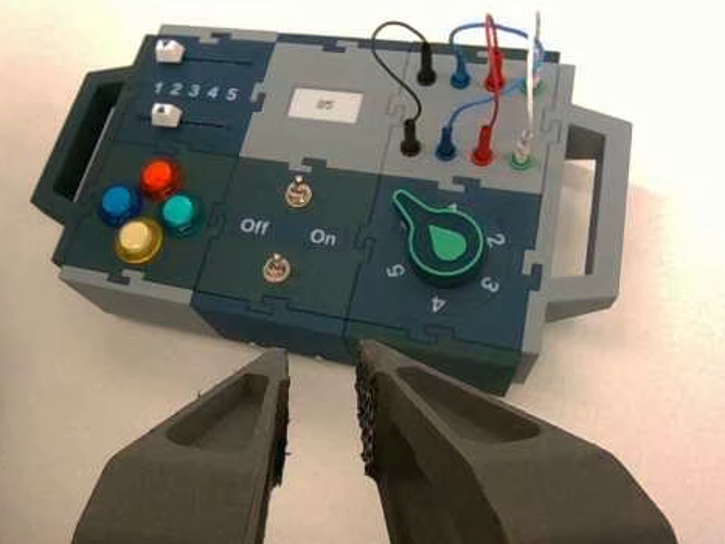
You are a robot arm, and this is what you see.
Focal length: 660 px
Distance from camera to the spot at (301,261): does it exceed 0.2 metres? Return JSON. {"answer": true}
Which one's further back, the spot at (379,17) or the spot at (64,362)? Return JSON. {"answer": "spot at (379,17)"}
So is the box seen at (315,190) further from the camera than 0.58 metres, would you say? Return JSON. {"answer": false}
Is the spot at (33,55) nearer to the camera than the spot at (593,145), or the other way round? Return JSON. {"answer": "spot at (593,145)"}
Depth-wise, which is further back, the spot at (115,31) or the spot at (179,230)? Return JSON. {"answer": "spot at (115,31)"}
